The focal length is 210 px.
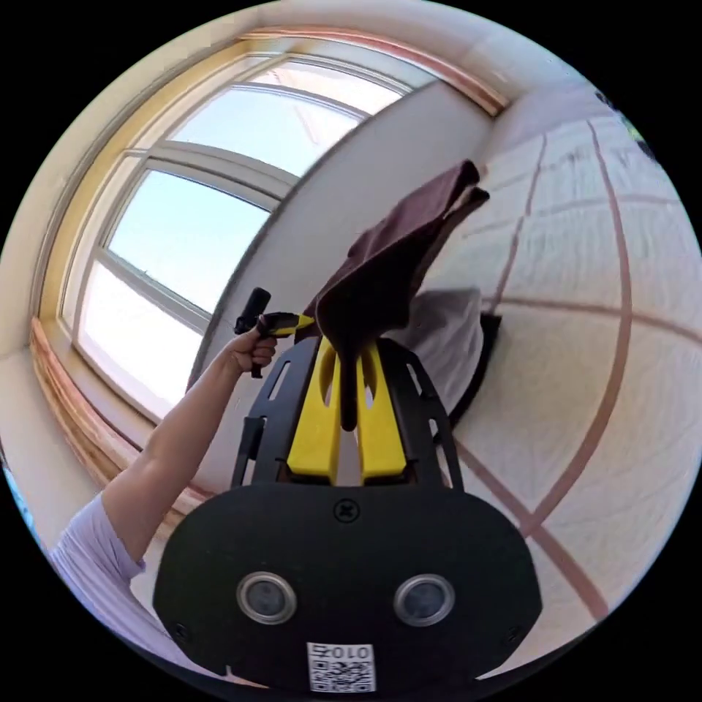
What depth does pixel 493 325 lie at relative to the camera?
238 mm
